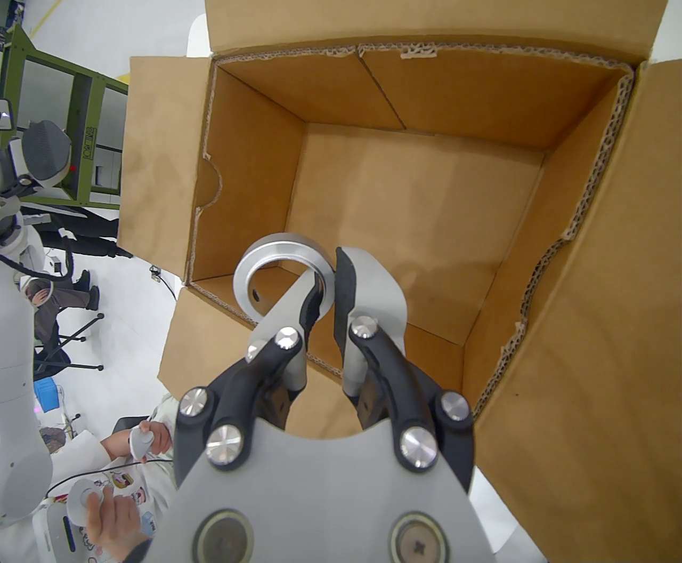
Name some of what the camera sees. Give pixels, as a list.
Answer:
- metal ring (254, 266)

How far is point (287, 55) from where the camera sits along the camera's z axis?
189 mm

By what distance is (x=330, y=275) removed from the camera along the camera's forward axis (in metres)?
0.128

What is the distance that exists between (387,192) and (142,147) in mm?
286

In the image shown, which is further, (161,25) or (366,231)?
(161,25)

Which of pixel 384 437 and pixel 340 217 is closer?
pixel 384 437

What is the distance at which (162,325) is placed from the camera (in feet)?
5.872

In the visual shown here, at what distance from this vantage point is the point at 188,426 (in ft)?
0.207

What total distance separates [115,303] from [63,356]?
89.1 centimetres

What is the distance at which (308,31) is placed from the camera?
16.8cm

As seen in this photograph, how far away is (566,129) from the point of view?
0.562 feet

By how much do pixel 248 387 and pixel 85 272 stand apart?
3298 mm

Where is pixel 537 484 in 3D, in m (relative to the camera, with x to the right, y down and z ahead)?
(0.113, 0.112, 0.120)

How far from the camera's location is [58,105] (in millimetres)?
1185

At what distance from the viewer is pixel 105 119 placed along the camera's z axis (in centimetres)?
144.6

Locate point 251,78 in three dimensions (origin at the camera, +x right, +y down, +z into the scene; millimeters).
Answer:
(-73, -192, 245)

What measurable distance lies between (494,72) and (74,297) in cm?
315.9
